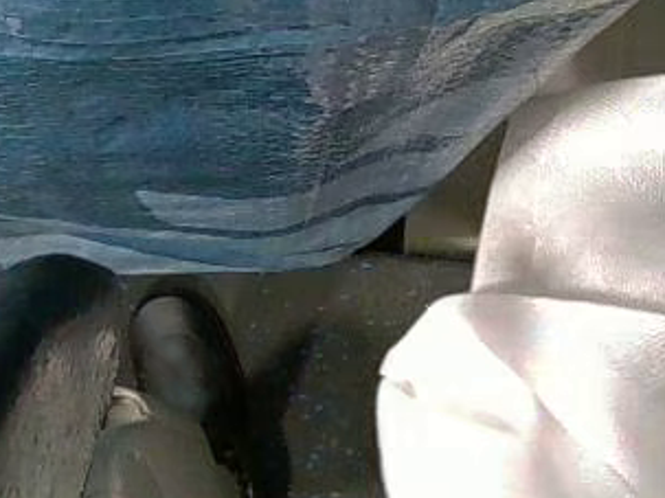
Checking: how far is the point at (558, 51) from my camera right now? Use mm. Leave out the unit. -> 182
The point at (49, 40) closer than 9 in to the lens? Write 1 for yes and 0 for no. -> 1
